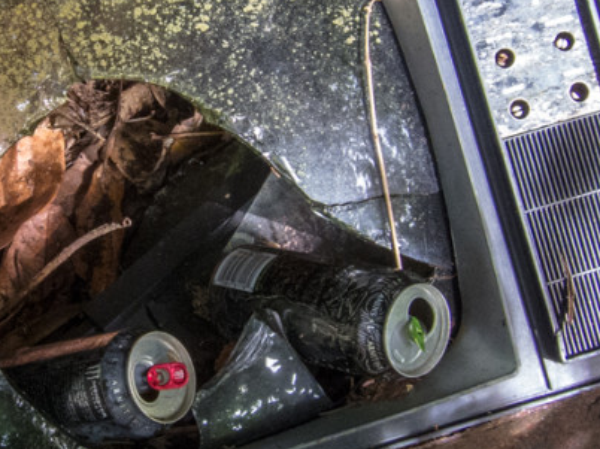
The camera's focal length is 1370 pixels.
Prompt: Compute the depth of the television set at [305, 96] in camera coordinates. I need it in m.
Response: approx. 0.720 metres

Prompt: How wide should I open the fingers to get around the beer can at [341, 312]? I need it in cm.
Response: approx. 5.3 centimetres

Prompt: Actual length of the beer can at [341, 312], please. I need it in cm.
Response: approx. 12.3 centimetres

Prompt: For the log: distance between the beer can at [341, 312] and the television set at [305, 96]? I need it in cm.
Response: approx. 11.6 centimetres

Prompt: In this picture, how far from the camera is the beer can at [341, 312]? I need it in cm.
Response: approx. 68.9 centimetres

